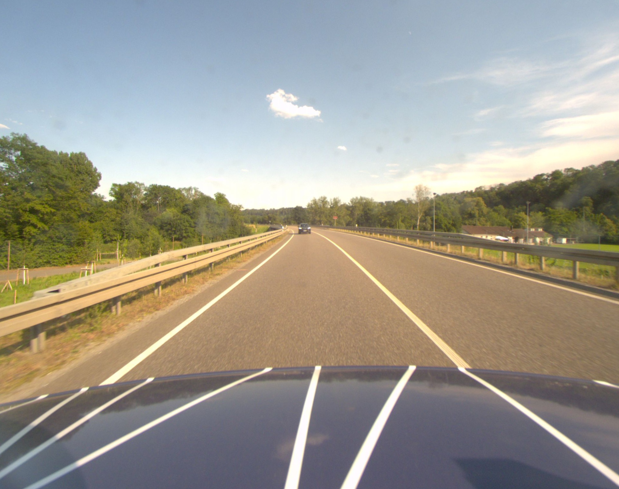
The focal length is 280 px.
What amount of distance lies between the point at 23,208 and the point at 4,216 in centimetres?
232

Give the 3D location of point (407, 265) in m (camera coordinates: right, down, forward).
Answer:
(3.57, 0.73, 9.91)

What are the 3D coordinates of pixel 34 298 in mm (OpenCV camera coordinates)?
(-20576, 3983, 22059)

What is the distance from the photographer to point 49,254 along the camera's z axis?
43364mm

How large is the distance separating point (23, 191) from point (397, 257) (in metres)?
52.9

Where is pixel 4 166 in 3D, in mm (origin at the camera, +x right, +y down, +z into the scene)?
(-45670, -11820, 43035)

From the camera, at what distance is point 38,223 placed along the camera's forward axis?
132 feet

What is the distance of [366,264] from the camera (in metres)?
10.5

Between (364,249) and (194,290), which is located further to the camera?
(364,249)

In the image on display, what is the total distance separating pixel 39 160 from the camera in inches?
1643

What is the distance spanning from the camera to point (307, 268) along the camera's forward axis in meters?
10.3

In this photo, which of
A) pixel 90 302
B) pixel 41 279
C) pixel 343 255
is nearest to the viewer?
pixel 90 302

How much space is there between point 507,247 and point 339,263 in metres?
5.71

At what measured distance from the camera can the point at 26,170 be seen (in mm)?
40714

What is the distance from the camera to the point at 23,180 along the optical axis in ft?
144

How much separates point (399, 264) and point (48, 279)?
3847 cm

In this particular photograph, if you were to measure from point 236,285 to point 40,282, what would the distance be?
33.2 metres

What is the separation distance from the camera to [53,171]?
42.6 metres

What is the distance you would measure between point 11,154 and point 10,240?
14.6m

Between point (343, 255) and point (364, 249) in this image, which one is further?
point (364, 249)

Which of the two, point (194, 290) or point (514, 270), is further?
point (514, 270)

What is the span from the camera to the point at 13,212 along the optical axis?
129 feet

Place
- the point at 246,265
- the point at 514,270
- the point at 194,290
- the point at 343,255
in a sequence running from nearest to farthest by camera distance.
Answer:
the point at 194,290 → the point at 514,270 → the point at 246,265 → the point at 343,255
